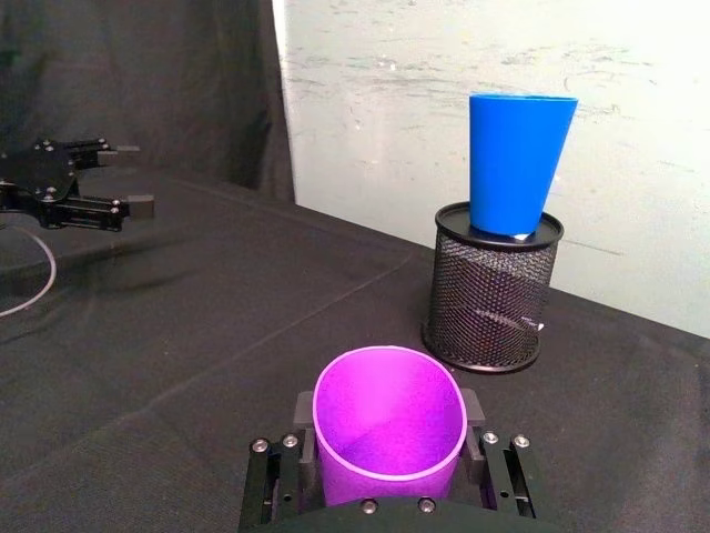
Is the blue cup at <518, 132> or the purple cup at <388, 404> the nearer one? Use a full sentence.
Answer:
In the comparison between the blue cup at <518, 132> and the purple cup at <388, 404>, the closer to the camera is the purple cup.
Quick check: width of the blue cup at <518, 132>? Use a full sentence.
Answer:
The breadth of the blue cup at <518, 132> is about 5.0 cm.
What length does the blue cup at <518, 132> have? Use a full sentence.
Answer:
At full length, the blue cup at <518, 132> measures close to 8.4 cm.
